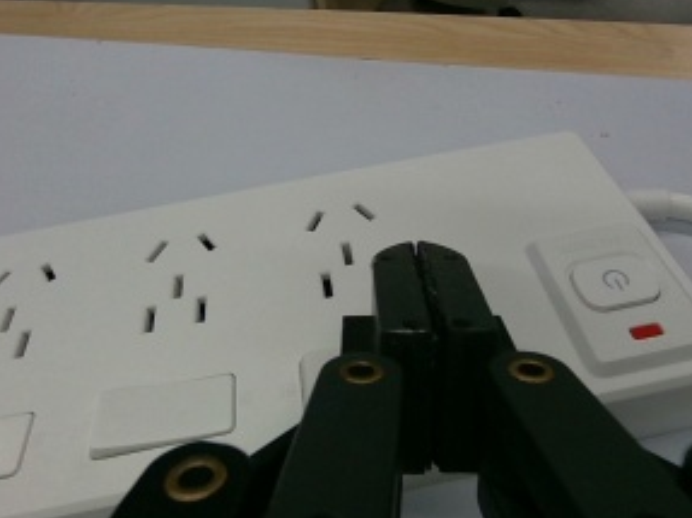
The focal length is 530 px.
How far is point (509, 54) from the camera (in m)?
0.28
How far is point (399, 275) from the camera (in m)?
0.09
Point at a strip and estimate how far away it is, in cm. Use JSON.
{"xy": [223, 314], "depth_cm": 12.6}
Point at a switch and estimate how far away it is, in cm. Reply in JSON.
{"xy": [616, 285], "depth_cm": 11.6}
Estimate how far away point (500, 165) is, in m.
0.15
